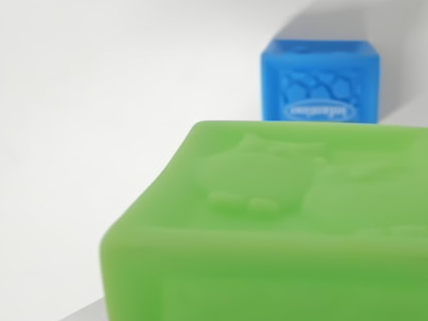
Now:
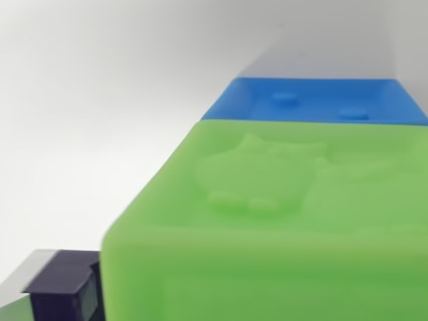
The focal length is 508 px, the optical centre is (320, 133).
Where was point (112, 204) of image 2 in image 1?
[195, 118]
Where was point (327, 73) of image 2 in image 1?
[326, 37]
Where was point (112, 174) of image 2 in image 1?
[196, 99]
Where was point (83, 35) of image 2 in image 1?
[184, 14]
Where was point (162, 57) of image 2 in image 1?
[229, 27]
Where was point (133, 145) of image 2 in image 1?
[209, 81]
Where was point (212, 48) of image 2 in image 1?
[258, 22]
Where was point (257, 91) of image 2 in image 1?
[287, 44]
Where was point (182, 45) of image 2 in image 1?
[241, 20]
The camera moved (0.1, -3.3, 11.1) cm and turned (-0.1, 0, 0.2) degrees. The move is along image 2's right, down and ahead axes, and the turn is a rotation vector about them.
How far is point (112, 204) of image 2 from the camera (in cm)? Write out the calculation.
Match in image 1: (195, 118)
Lens distortion: small
With the camera's turn undone = (195, 118) rotated by (0.1, 0, -0.2) degrees = (195, 118)
Parallax in y = 118 - 204 = -86 px
Pixels from centre = 118 - 133 = -15 px
Depth = (focal length * move down - pixels from centre * move ahead) / parallax = (508 * (-3.3) - (-15) * 11.1) / (-86) = (-1676.4 - (-166.5)) / (-86) = -1509.9 / (-86) = 17.6 cm
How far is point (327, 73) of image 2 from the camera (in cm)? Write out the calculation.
Match in image 1: (326, 37)
Lens distortion: small
With the camera's turn undone = (326, 37) rotated by (0.1, 0, -0.2) degrees = (326, 36)
Parallax in y = 36 - 73 = -37 px
Pixels from centre = 36 - 133 = -97 px
Depth = (focal length * move down - pixels from centre * move ahead) / parallax = (508 * (-3.3) - (-97) * 11.1) / (-37) = (-1676.4 - (-1076.7)) / (-37) = -599.7 / (-37) = 16.2 cm
